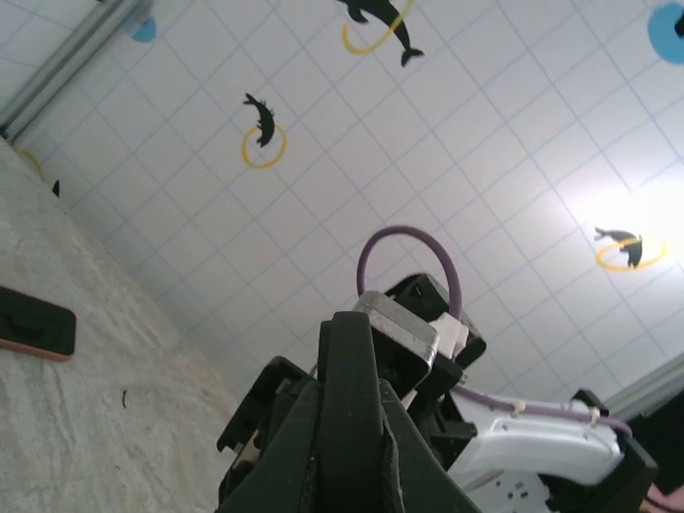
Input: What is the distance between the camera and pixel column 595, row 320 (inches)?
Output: 28.7in
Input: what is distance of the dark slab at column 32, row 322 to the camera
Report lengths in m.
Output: 0.458m
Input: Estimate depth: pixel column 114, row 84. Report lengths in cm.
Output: 66.9cm
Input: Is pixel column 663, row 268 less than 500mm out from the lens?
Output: No
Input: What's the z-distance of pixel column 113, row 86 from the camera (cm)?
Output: 67.0cm
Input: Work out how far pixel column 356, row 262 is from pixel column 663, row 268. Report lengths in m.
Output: 0.521m
